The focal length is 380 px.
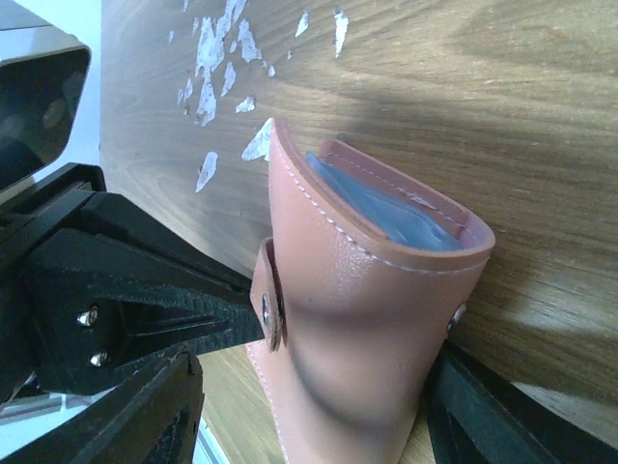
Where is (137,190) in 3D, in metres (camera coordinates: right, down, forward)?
(-0.168, -0.042, 0.367)

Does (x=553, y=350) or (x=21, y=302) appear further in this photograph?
(x=21, y=302)

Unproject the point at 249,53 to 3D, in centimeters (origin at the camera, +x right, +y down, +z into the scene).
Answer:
(-2.9, -8.4, 17.6)

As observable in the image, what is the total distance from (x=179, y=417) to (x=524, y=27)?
0.366ft

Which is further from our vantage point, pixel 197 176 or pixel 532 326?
pixel 197 176

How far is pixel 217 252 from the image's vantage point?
21.0 cm

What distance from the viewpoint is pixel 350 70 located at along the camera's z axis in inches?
4.80

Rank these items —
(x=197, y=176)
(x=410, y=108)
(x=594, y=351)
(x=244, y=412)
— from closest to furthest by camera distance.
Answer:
1. (x=594, y=351)
2. (x=410, y=108)
3. (x=244, y=412)
4. (x=197, y=176)

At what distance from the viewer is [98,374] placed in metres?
0.137

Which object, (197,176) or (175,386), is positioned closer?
(175,386)

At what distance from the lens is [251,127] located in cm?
17.6

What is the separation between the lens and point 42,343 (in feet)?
0.413

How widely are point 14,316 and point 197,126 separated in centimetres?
15.2

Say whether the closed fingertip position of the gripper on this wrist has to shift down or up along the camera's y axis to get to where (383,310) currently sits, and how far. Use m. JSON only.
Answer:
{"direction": "up", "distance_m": 0.018}

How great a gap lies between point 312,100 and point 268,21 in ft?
0.171

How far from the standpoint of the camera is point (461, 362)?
0.246 ft

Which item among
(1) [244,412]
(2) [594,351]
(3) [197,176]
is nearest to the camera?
(2) [594,351]

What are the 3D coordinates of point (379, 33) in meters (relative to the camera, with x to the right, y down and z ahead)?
(0.020, -0.059, 0.112)

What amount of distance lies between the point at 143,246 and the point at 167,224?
156mm

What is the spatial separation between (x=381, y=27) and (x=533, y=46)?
0.154 ft

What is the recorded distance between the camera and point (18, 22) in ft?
0.318

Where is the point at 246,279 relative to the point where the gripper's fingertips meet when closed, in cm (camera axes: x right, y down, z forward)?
(-2.5, -1.5, 5.0)

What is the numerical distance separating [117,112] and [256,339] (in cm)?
40.5

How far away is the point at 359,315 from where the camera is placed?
3.04 inches

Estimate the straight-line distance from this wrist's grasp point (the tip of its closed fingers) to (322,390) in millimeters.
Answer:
8

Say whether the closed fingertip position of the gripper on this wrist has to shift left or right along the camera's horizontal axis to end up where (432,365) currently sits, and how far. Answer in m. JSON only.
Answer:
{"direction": "right", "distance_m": 0.028}

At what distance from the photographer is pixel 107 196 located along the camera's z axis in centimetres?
14.5
